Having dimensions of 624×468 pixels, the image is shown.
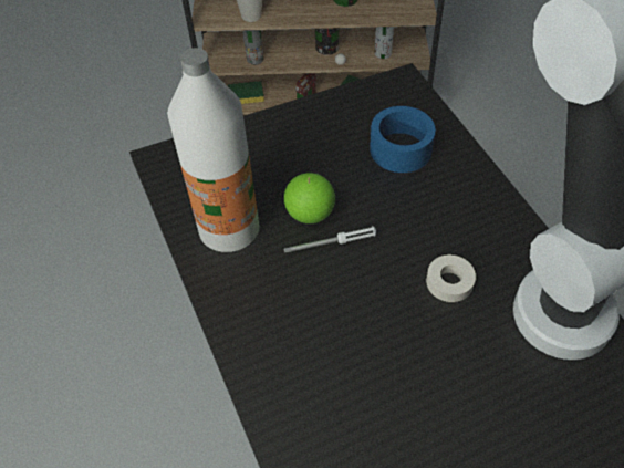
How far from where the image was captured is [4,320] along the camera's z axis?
2001mm

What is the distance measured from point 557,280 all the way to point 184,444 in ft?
4.056

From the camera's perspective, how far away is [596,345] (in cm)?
85.8

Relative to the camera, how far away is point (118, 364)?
190.5 centimetres

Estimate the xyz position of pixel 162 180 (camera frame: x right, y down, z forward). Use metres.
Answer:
(-0.231, -0.082, 1.090)

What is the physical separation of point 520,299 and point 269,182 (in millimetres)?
422

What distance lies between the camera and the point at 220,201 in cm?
91.5

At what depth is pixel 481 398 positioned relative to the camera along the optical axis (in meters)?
0.854

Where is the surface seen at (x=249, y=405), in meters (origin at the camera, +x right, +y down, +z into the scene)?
(-0.077, 0.212, 0.861)

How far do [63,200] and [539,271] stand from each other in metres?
1.795

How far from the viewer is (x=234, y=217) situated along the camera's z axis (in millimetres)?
947

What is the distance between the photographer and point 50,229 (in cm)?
219.3

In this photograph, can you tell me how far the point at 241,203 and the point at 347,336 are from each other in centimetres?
22.8

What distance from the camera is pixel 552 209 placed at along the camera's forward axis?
7.164 ft

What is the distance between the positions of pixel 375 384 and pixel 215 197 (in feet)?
1.038

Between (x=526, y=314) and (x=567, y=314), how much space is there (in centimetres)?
5.4

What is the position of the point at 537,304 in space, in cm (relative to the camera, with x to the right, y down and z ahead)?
(29.6, 9.3, 89.3)

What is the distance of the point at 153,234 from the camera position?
217.1 centimetres
